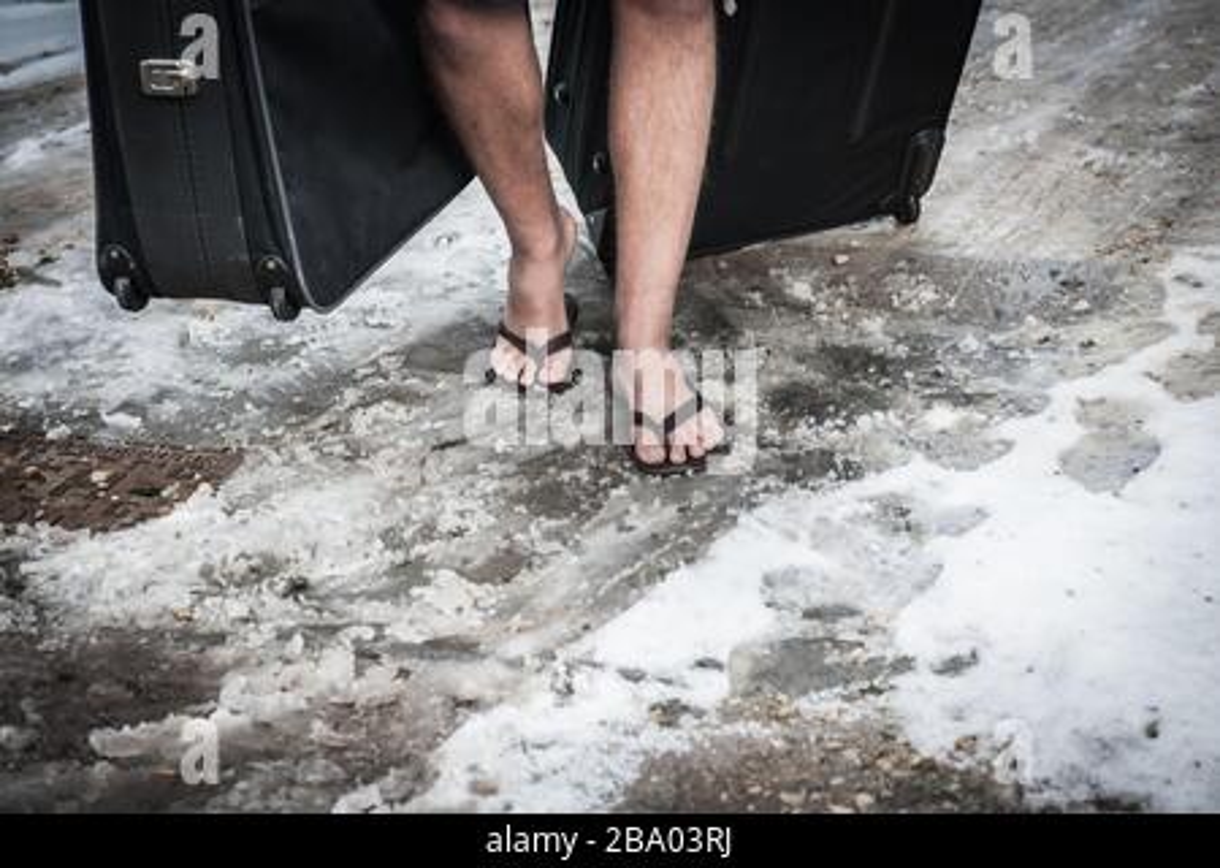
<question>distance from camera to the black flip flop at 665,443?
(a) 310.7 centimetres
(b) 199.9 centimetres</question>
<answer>b</answer>
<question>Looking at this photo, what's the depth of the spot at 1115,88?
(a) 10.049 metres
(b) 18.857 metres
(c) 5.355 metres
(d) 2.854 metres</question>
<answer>d</answer>
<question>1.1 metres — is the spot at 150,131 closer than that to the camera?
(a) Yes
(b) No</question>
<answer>b</answer>
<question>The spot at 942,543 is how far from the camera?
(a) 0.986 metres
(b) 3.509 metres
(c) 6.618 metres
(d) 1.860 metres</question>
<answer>d</answer>
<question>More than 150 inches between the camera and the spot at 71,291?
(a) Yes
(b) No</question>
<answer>b</answer>
